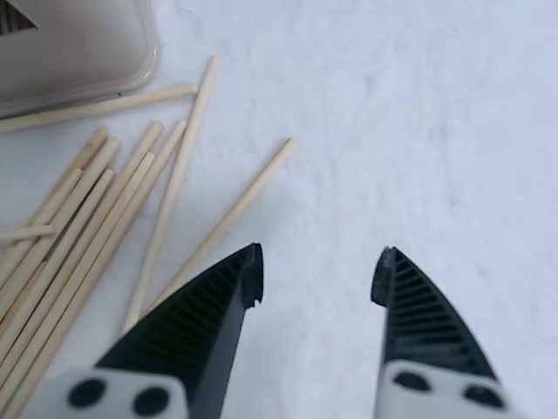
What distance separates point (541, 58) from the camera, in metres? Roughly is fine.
Roughly 0.22m.
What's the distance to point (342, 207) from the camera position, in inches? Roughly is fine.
Roughly 8in.
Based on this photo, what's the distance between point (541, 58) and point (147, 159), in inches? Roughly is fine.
Roughly 9in.
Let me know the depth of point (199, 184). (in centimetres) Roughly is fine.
Roughly 20cm.
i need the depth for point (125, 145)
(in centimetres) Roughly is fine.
Roughly 20cm.
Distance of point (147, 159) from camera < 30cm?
Yes.
